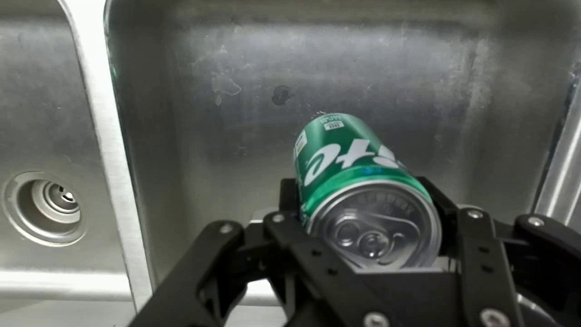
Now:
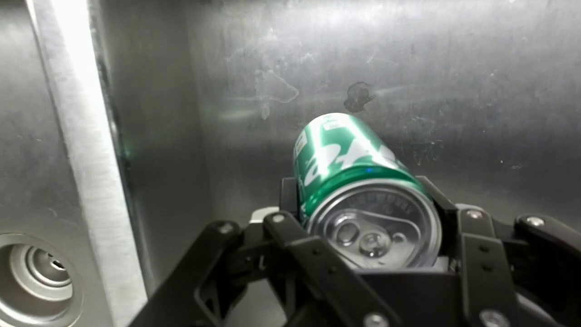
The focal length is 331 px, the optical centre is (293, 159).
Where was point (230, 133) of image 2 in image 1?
[194, 113]
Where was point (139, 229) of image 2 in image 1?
[132, 171]
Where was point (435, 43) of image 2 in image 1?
[332, 64]
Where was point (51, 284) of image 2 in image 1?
[61, 211]
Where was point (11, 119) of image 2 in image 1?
[39, 91]
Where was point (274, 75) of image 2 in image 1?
[225, 76]
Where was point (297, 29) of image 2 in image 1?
[240, 47]
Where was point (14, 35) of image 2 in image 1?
[43, 34]
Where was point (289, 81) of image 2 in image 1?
[235, 81]
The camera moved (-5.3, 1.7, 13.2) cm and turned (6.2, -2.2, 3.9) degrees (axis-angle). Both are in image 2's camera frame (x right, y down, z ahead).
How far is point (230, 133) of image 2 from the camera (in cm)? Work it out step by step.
In image 1: (194, 113)
Lens distortion: small
Corrected for the turn = (194, 113) rotated by (-6.2, 2.2, -3.9) degrees = (207, 156)
Disparity in x = 207 - 230 = -23 px
Pixels from centre = 207 - 293 = -86 px
Depth = (focal length * move right - pixels from centre * move ahead) / disparity = (331 * (-5.3) - (-86) * 13.2) / (-23) = (-1754.3 - (-1135.2)) / (-23) = -619.1 / (-23) = 26.9 cm
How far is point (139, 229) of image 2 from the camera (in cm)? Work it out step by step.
In image 1: (132, 171)
Lens distortion: small
Corrected for the turn = (132, 171) rotated by (-6.2, 2.2, -3.9) degrees = (148, 217)
Disparity in y = 217 - 229 = -12 px
Pixels from centre = 217 - 159 = 58 px
Depth = (focal length * move down - pixels from centre * move ahead) / disparity = (331 * 1.7 - 58 * 13.2) / (-12) = (562.7 - 765.6) / (-12) = -202.9 / (-12) = 16.9 cm
